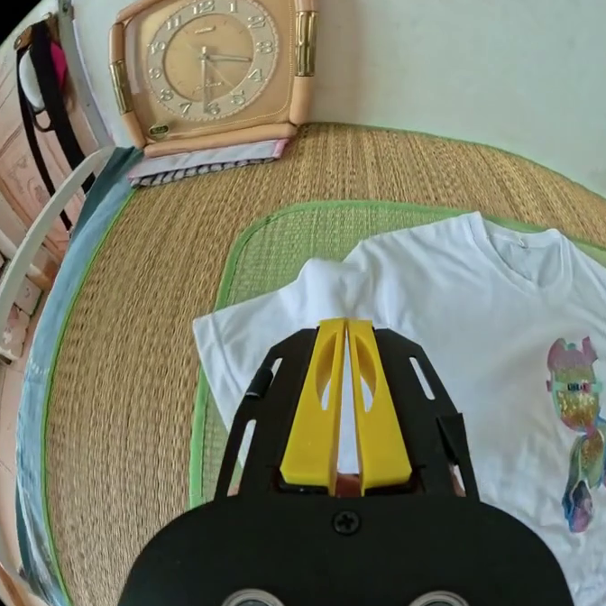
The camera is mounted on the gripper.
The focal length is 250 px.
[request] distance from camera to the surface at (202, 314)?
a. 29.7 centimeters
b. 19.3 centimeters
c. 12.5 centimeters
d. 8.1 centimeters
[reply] a
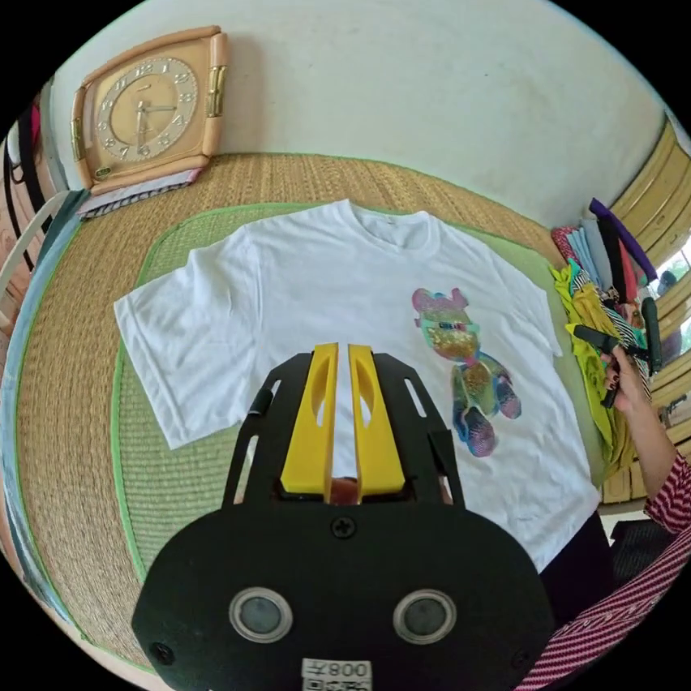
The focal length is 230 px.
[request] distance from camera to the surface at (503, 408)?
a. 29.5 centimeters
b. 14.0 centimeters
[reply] a
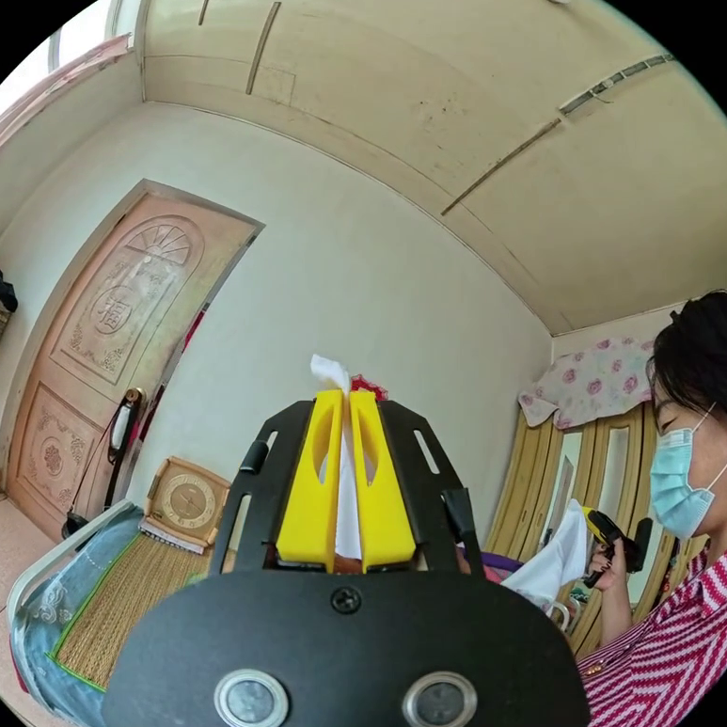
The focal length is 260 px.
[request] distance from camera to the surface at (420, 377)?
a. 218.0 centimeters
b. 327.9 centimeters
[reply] a
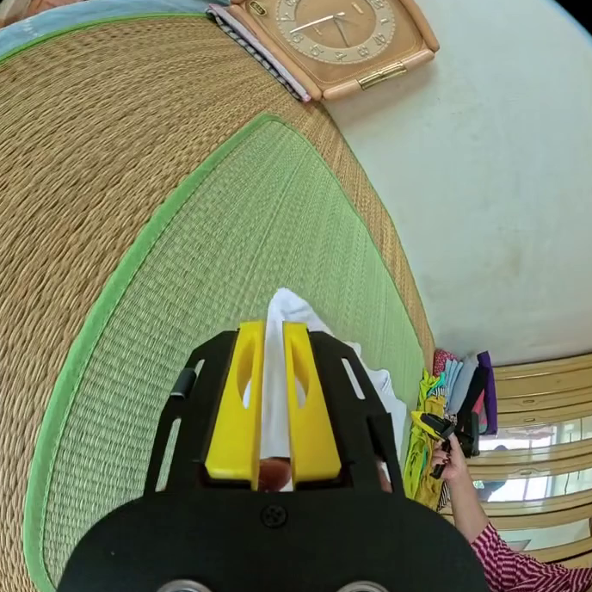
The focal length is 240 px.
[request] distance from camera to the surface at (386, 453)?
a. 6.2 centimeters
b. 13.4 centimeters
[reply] a
